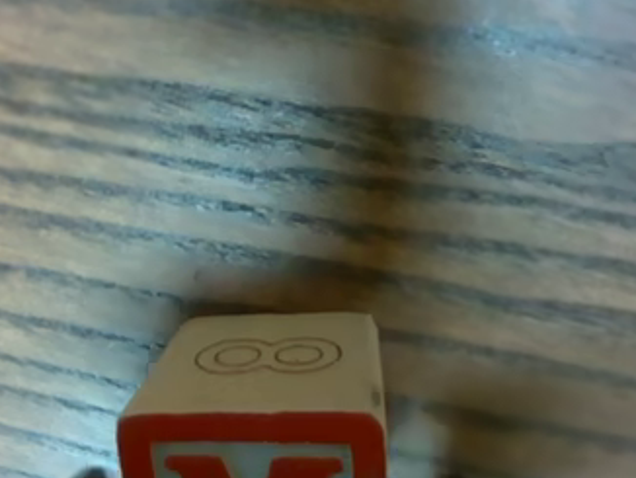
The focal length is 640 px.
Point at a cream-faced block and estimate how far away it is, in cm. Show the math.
Position in the image: (254, 420)
Endpoints: (121, 470), (385, 470)
Span in pixels = 385 - 121 = 264 px
True span ≈ 2.9 cm
Distance = focal length * true span / span in pixels = 640 * 2.9 / 264 = 7.0 cm
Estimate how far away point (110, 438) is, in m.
0.107
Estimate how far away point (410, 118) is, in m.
0.085
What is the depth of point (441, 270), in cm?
9.1
